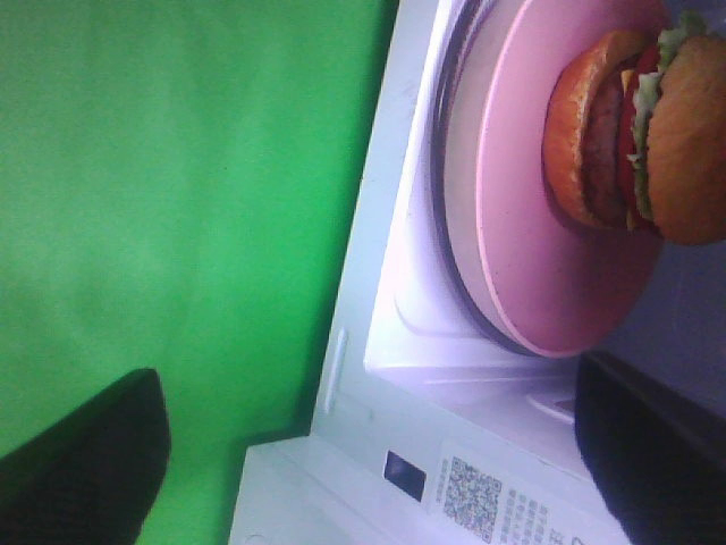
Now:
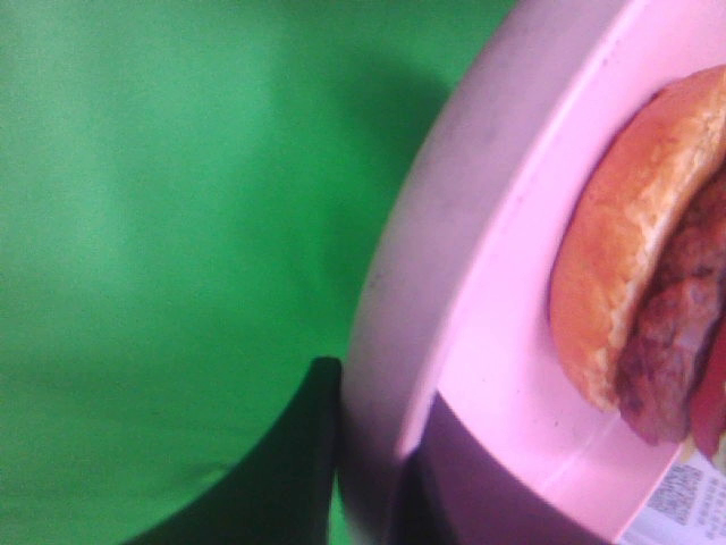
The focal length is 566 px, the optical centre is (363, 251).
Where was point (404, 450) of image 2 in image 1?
moved
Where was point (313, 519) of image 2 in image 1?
on the gripper
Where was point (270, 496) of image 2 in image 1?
on the gripper
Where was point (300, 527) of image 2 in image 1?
on the gripper
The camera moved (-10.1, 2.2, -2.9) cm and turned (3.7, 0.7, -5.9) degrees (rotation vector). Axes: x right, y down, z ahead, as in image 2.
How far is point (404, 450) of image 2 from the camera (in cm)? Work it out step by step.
Match in image 1: it moved, so can't triangulate
Estimated depth ≈ 8.6 cm
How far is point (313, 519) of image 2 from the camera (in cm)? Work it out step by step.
Match in image 1: it moves with the camera, so can't triangulate
Estimated depth ≈ 6.4 cm
